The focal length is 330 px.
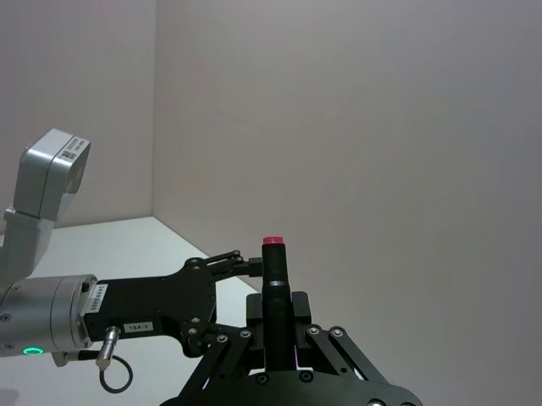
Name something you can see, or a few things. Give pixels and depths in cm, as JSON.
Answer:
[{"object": "black pen", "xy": [273, 275], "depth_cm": 15.5}]

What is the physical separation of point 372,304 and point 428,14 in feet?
1.133

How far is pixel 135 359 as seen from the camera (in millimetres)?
438

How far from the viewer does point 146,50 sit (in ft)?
2.559

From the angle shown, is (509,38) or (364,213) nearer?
(509,38)

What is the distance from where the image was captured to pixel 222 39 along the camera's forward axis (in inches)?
23.88

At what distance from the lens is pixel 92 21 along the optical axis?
710 millimetres

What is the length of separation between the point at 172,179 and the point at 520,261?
699 millimetres

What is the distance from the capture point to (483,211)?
329 mm

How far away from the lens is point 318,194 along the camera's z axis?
486mm

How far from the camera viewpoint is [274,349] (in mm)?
139

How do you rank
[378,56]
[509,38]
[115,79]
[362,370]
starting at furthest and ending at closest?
[115,79]
[378,56]
[509,38]
[362,370]

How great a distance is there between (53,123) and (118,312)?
0.652m

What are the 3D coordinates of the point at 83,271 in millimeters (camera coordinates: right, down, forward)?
(-349, 129, 623)

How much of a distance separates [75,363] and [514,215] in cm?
52.9

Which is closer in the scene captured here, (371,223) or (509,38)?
(509,38)

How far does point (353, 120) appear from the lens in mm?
427

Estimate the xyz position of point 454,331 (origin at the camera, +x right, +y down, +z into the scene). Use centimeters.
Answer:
(20.4, 14.2, 36.3)
